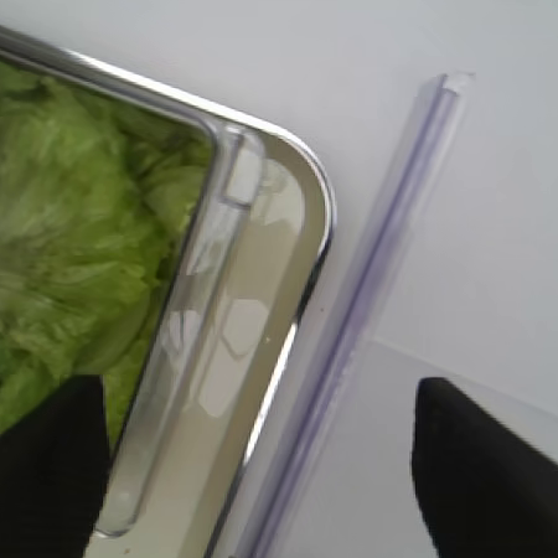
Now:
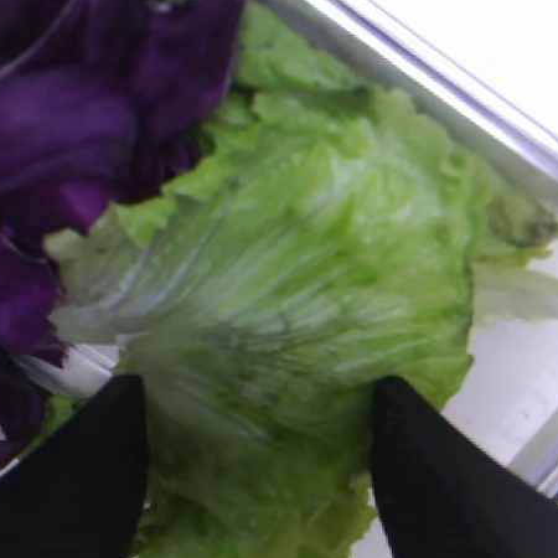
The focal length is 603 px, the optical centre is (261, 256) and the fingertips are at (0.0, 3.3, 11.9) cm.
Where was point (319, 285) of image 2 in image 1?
[61, 201]
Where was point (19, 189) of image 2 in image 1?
out of view
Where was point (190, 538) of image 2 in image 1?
[27, 372]
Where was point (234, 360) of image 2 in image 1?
[23, 257]
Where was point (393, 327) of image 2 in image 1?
[103, 214]
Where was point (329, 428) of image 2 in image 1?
[86, 285]
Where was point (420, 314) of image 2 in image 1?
[114, 202]
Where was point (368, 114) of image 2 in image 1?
[48, 97]
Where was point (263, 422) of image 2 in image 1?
[50, 294]
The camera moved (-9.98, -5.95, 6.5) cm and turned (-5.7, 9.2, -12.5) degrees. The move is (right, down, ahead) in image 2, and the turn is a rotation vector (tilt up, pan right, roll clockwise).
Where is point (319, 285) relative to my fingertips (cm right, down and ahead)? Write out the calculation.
Same point in image 1: (61, 201)
Lens distortion: small
With the camera's turn undone = (61, 201) rotated by (5.7, -9.2, 12.5) degrees = (-32, 77)
Shift in x = -32 − 319 = -351 px
Pixels from centre = -32 − 261 = -293 px
Depth = (focal length × move right − pixels from centre × move ahead) / shift = (603 × (-9.98) − (-293) × 6.5) / (-351) = (-6017.94 − (-1904.5)) / (-351) = -4113.44 / (-351) = 11.7 cm
Right of the camera = (x − centre x) × depth / focal length = (319 − 261) × 11.7 / 603 = 1.1 cm
Down from the camera = (y − centre y) × depth / focal length = (285 − 256) × 11.7 / 603 = 0.6 cm
From the fingertips = (right, down, depth) − fingertips = (1.1, 0.6, 11.7) − (0.0, 3.3, 11.9) = (1.1, -2.7, -0.2) cm
Between the fingers? no
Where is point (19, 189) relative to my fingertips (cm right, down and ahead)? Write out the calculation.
Same point in image 1: out of view, so can't triangulate
Depth ≈ 11.0 cm
Right of the camera = (x − centre x) × depth / focal length = (19 − 261) × 11.0 / 603 = -4.4 cm
Down from the camera = (y − centre y) × depth / focal length = (189 − 256) × 11.0 / 603 = -1.2 cm
From the fingertips = (right, down, depth) − fingertips = (-4.4, -1.2, 11.0) − (0.0, 3.3, 11.9) = (-4.4, -4.5, -0.9) cm
Between the fingers? no
